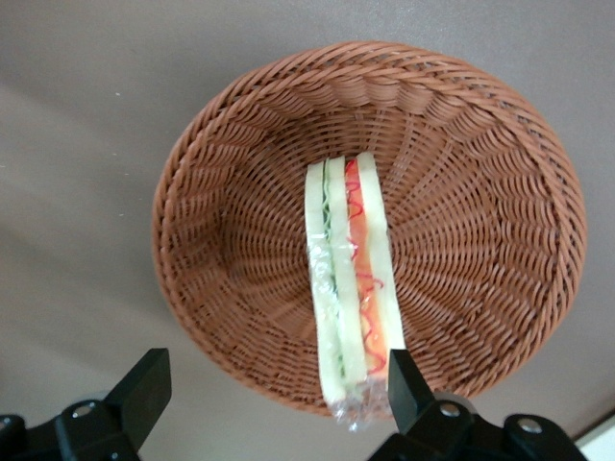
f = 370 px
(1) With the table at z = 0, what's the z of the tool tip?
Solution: Approximately 6.1 in
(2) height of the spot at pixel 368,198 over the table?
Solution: Approximately 2.2 in
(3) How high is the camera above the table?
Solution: Approximately 10.9 in
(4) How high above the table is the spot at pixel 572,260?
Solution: Approximately 2.2 in
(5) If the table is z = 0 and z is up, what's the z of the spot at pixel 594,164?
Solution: Approximately 0.0 in
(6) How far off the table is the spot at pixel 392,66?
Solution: Approximately 2.1 in
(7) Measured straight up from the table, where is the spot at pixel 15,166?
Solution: Approximately 0.0 in
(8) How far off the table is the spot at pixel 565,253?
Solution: Approximately 2.3 in
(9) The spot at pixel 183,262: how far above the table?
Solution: Approximately 1.6 in
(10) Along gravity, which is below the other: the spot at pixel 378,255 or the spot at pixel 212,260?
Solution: The spot at pixel 212,260
